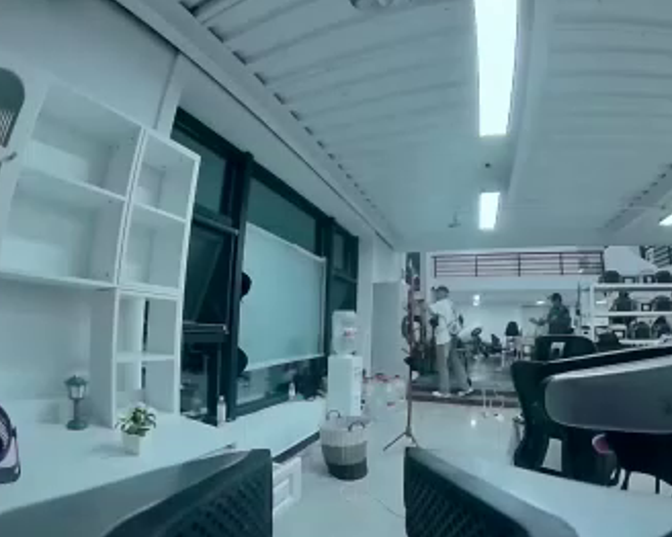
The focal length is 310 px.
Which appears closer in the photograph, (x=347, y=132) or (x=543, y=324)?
(x=347, y=132)

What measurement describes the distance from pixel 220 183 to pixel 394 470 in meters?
2.73

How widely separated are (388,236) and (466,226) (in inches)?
48.70

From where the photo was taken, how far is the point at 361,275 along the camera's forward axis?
4.49 m

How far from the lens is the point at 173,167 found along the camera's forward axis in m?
1.35

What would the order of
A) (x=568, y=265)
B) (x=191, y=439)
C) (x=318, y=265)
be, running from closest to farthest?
1. (x=191, y=439)
2. (x=318, y=265)
3. (x=568, y=265)

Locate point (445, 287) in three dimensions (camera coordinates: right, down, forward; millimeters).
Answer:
(1710, 290, 4678)

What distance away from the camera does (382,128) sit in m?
2.64

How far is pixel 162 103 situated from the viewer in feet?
4.95

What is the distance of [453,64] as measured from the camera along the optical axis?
1849mm

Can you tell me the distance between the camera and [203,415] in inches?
82.12

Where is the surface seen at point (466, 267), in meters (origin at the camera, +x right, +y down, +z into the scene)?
(2.075, -0.036, 4.747)

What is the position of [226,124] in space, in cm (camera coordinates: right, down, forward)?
(-82.0, -110.3, 219.0)

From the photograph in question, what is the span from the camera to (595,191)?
3.07m

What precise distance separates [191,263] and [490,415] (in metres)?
3.98

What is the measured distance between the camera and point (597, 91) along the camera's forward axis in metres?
1.73

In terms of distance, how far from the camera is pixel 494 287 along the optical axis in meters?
4.54

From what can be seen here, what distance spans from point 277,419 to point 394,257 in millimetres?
3351

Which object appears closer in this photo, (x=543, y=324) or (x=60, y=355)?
(x=60, y=355)

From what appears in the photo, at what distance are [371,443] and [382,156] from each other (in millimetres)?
2857

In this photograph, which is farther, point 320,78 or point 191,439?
point 320,78

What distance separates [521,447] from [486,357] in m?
3.63

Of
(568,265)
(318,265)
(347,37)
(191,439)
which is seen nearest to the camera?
(191,439)
